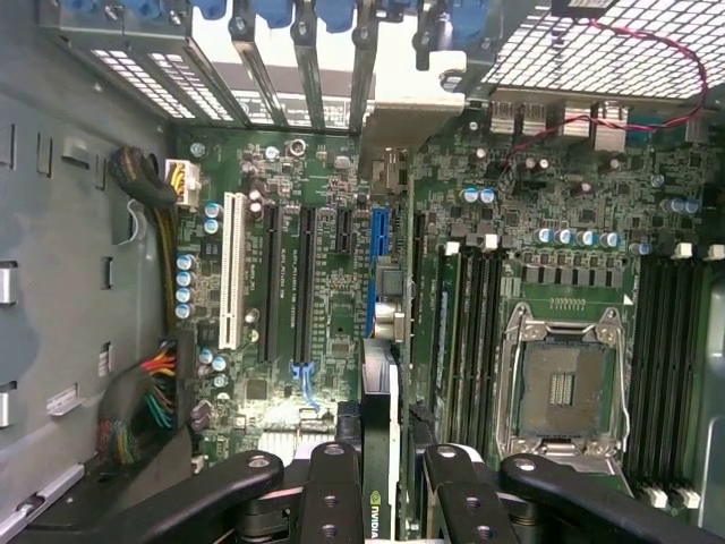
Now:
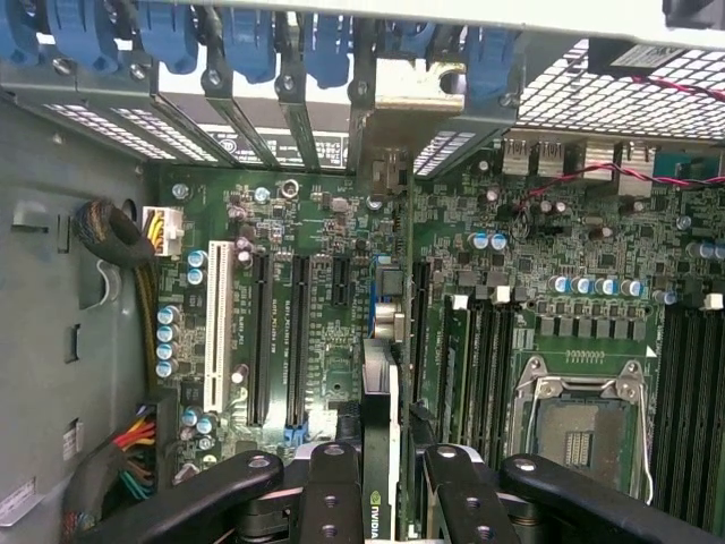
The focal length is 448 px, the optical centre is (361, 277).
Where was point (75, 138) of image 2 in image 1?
[111, 89]
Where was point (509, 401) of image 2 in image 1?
[497, 344]
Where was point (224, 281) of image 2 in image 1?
[238, 230]
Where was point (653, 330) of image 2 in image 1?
[629, 280]
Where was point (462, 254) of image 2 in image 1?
[454, 208]
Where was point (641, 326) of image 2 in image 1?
[619, 276]
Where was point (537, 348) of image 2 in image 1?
[523, 295]
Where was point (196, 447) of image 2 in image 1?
[211, 385]
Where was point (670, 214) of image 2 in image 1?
[645, 173]
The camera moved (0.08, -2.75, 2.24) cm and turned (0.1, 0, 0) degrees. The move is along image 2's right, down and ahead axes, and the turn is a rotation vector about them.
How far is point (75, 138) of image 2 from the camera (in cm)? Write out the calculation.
Same point in image 1: (111, 89)
Lens distortion: small
Corrected for the turn = (111, 89) rotated by (-0.1, 0, 0) degrees = (111, 90)
Parallax in y = 90 - 138 = -48 px
Pixels from centre = 90 - 277 = -187 px
Depth = (focal length · move down - pixels from centre · move ahead) / parallax = (448 · (-2.75) - (-187) · 2.24) / (-48) = (-1232 - (-418.88)) / (-48) = -813.12 / (-48) = 16.9 cm
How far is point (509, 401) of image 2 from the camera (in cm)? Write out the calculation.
Same point in image 1: (497, 344)
Lens distortion: small
Corrected for the turn = (497, 344) rotated by (-0.1, 0, 0) degrees = (497, 345)
Parallax in y = 345 - 401 = -56 px
Pixels from centre = 345 - 277 = 68 px
Depth = (focal length · move down - pixels from centre · move ahead) / parallax = (448 · (-2.75) - 68 · 2.24) / (-56) = (-1232 - 152.32) / (-56) = -1384.32 / (-56) = 24.7 cm
